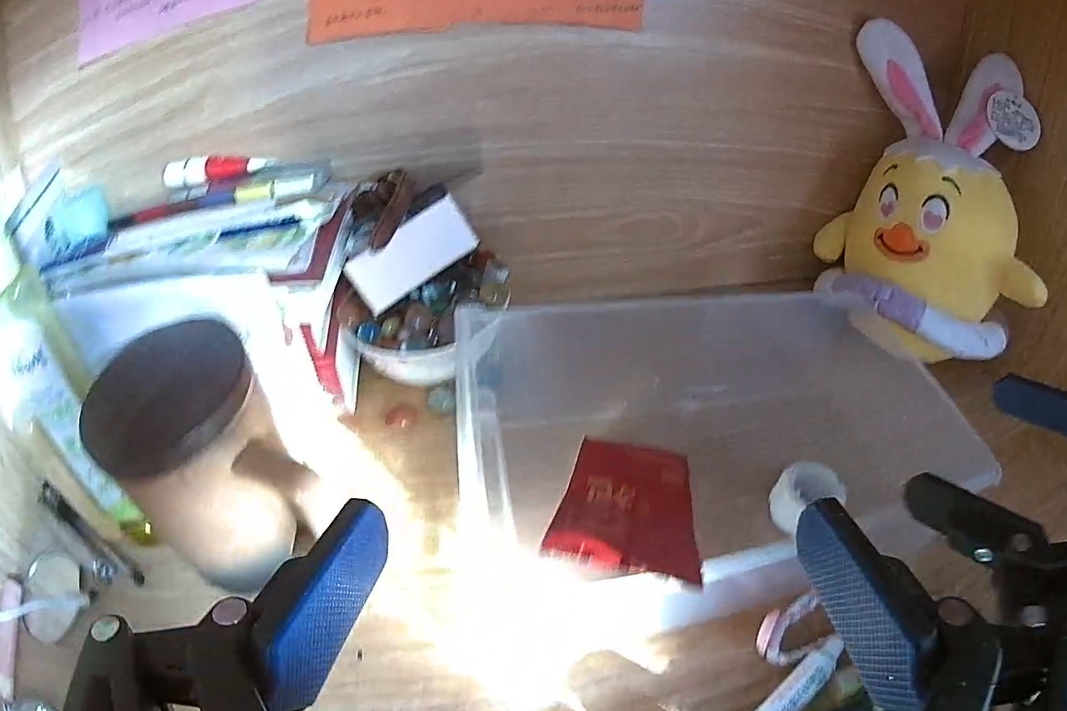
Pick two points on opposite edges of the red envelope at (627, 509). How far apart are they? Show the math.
Real span: about 5.4 cm
Endpoints: (561, 499), (692, 520)
Span in the image = sqrt((692 - 561)^2 + (520 - 499)^2) = 133 px
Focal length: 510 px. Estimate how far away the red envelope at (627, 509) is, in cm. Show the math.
Depth = focal length * real span / span in the image = 510 * 5.4 / 133 = 20.7 cm
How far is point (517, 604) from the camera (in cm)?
14.9
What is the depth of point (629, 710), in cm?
18.4
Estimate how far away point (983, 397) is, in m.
0.352
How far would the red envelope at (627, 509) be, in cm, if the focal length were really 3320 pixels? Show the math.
Depth = focal length * real span / span in the image = 3320 * 5.4 / 133 = 134.8 cm
